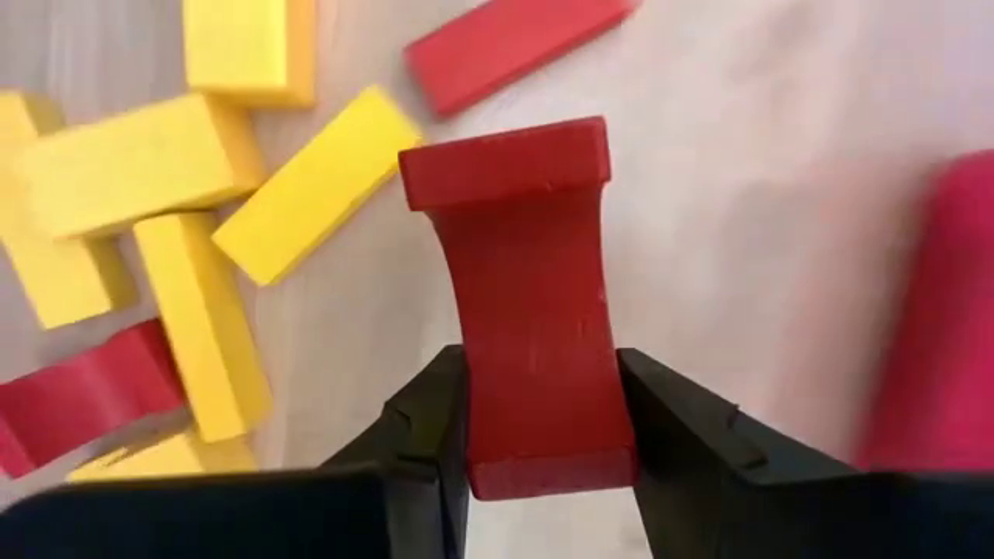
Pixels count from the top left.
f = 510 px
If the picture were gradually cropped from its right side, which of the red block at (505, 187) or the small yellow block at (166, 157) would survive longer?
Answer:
The small yellow block.
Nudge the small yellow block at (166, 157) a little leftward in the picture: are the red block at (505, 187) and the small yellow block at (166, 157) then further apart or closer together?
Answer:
Further apart.
